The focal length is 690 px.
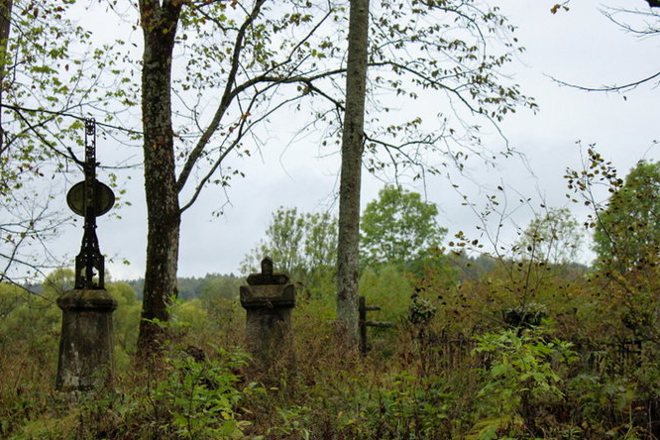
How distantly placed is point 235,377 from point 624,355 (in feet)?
15.9

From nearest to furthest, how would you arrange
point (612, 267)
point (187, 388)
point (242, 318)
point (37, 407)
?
1. point (187, 388)
2. point (37, 407)
3. point (612, 267)
4. point (242, 318)

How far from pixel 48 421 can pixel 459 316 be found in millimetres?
6337

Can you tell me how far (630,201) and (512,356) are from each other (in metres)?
3.96

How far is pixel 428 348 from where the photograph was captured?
25.9ft

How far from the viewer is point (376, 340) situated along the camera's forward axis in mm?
13957

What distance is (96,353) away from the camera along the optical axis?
7725mm

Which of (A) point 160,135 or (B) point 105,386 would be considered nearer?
(B) point 105,386

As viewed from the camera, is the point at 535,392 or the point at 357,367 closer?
the point at 535,392

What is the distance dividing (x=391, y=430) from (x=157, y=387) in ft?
5.91

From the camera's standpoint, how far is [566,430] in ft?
15.7

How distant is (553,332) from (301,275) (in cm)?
2177

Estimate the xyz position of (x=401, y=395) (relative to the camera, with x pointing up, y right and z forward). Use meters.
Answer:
(-1.42, 0.58, 5.53)

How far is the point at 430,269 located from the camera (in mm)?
12244

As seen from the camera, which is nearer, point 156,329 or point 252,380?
point 252,380

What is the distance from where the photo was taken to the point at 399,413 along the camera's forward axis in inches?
210

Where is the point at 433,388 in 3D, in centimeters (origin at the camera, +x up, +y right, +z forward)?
(-152, 93, 617)

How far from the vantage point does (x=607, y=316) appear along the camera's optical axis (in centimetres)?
920

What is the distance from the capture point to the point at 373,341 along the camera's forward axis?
13850 mm

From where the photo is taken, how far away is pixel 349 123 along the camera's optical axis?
10.9 meters

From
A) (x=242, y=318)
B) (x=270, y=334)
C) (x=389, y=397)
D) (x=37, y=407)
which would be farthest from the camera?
(x=242, y=318)

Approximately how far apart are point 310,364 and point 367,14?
603 centimetres

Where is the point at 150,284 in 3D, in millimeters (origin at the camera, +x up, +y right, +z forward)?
(-1041, -2874, 11126)
